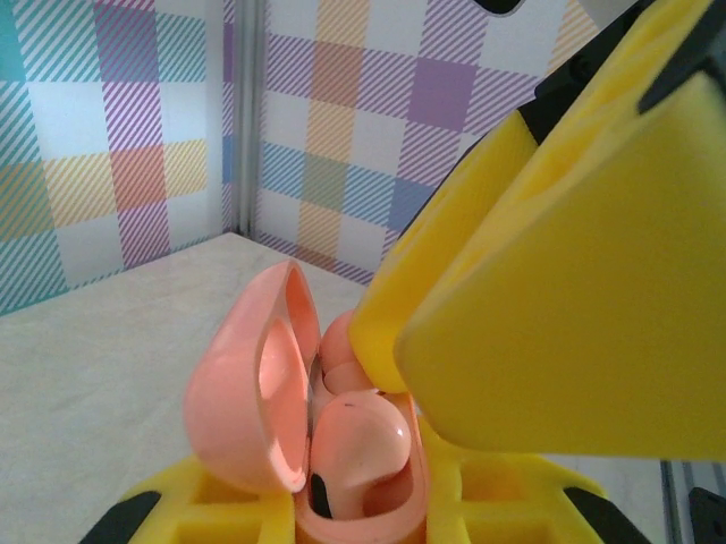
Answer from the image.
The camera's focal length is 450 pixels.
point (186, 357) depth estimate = 0.503 m
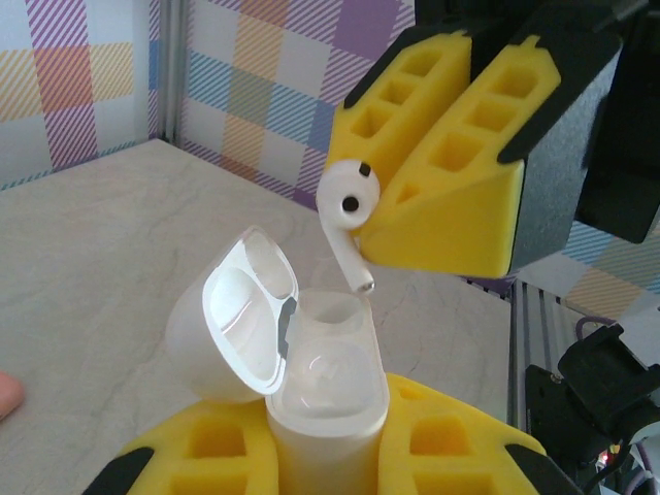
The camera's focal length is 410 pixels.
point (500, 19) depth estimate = 0.116 m
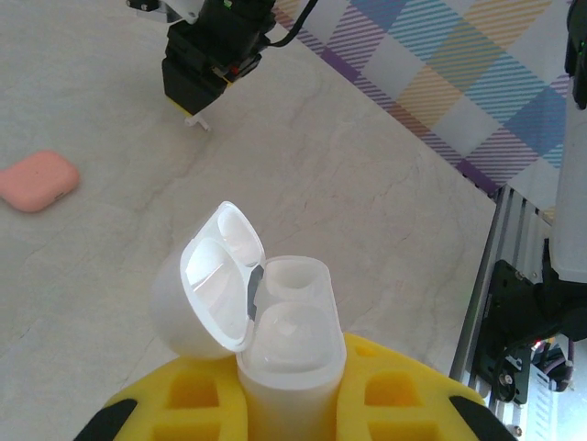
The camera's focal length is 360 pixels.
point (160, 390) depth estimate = 0.062 m
